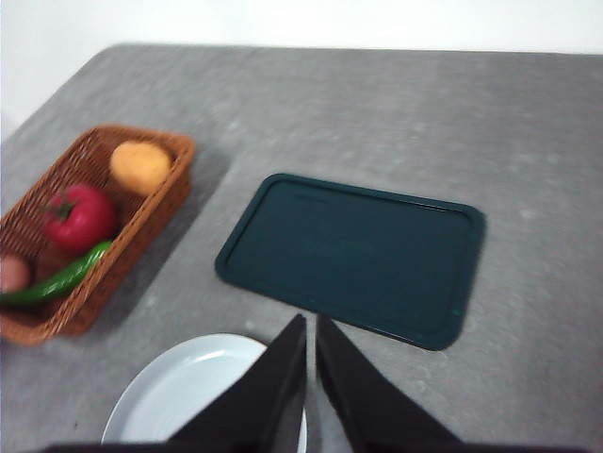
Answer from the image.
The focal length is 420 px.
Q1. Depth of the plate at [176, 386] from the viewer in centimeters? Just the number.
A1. 41

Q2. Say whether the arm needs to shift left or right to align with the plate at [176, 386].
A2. left

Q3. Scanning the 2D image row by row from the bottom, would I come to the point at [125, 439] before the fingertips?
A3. yes

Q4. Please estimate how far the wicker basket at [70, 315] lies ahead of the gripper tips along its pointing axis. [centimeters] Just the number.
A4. 25

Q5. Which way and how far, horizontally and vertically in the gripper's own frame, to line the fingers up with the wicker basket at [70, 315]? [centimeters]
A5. left: 23 / down: 16

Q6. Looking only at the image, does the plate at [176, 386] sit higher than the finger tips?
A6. no

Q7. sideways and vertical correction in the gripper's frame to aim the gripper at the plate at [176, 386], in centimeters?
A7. left: 13 / down: 22

